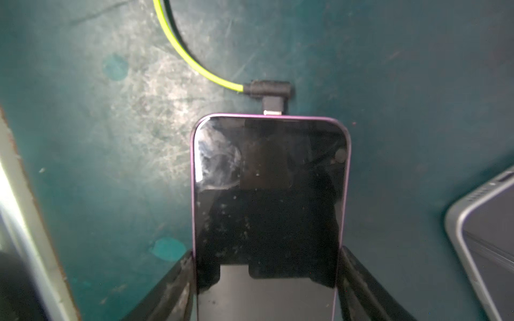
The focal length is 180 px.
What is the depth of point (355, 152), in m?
0.09
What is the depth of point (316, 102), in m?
0.09
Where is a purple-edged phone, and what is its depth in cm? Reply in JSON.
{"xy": [270, 167], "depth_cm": 7.4}
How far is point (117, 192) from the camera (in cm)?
9.3
